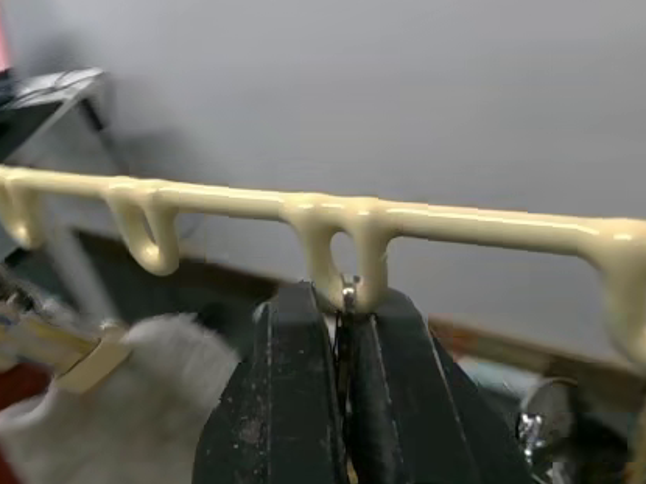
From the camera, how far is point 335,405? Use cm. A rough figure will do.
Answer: 7 cm
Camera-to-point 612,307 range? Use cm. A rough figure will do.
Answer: 8 cm
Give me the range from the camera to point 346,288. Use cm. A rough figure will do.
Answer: 9 cm
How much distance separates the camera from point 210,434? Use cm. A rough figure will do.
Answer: 7 cm
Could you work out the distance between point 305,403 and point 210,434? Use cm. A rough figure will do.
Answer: 1 cm
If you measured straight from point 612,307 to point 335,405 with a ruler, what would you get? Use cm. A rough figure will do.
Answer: 4 cm
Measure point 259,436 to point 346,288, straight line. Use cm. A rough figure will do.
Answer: 3 cm
